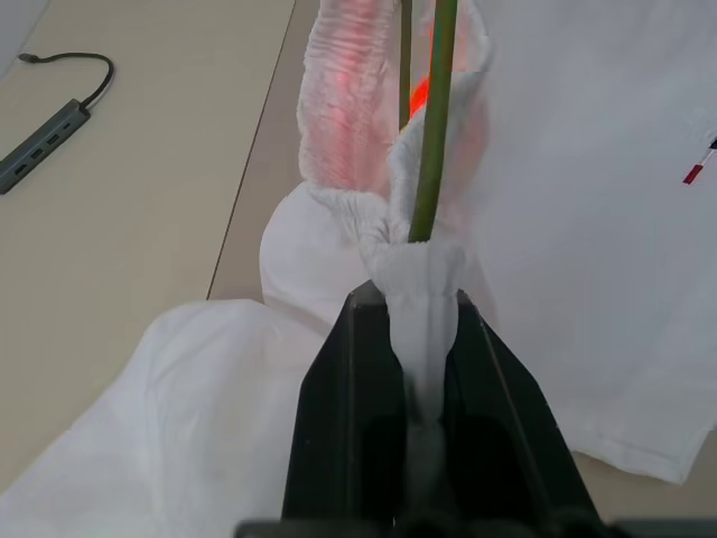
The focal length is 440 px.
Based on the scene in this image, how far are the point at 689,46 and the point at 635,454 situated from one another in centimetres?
23.5

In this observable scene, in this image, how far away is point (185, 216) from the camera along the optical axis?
33.0cm

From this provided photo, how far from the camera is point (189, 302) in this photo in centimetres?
28.8

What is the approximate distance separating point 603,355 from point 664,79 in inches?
6.66

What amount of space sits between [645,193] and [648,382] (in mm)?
96

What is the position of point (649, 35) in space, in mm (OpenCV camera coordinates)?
(180, -145, 268)

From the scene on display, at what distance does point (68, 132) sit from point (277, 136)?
0.233m

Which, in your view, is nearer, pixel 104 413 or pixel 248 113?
pixel 104 413

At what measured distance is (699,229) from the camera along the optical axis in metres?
0.206

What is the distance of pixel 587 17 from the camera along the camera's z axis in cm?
29.0

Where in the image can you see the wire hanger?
(434, 146)

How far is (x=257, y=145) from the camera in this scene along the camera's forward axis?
13.36 inches

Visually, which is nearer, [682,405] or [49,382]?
[682,405]

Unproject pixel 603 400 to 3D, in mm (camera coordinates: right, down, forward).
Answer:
(107, 57, 190)

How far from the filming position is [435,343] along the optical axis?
65 millimetres

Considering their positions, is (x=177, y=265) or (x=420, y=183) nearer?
(x=420, y=183)

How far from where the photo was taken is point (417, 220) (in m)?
0.073

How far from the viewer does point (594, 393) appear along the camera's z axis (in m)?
0.192
